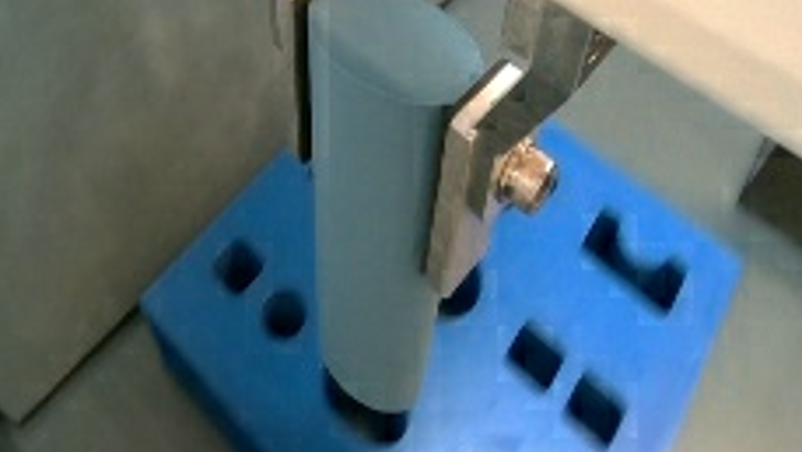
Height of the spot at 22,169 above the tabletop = 68 millimetres
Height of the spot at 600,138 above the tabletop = 0 millimetres
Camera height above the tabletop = 285 millimetres
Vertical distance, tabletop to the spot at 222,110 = 40 millimetres
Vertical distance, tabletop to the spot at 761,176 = 21 millimetres
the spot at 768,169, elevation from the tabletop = 26 millimetres
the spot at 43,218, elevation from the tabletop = 52 millimetres
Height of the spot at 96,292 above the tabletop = 21 millimetres
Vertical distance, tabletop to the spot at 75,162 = 59 millimetres
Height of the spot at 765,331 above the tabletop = 0 millimetres
